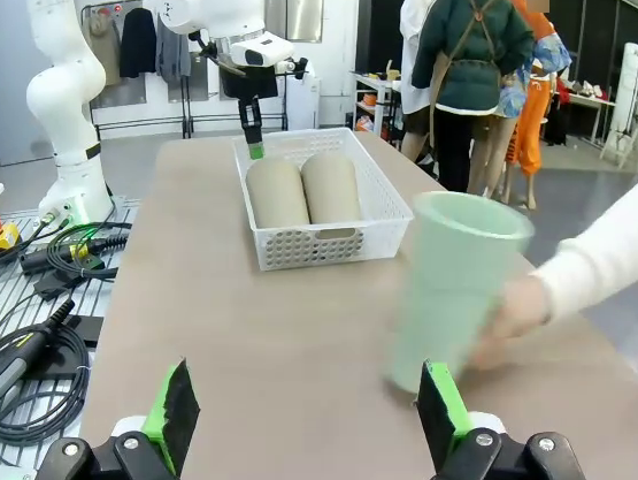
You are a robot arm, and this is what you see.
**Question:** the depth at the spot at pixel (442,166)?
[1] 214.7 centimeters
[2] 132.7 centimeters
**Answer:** [1]

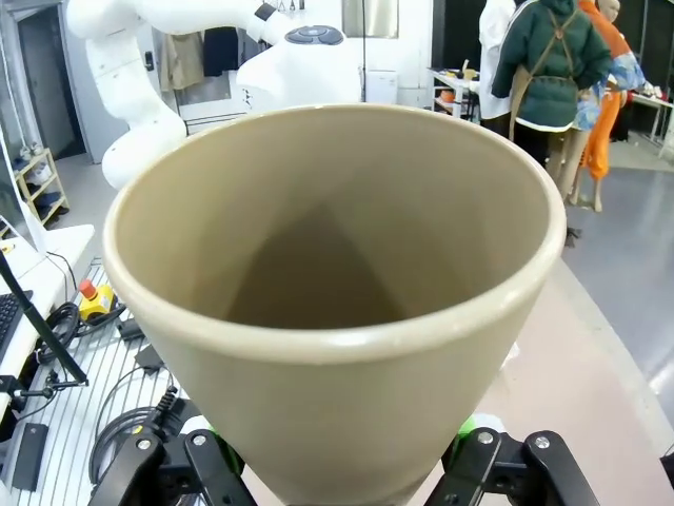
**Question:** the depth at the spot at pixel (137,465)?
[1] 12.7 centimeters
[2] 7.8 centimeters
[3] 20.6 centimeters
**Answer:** [2]

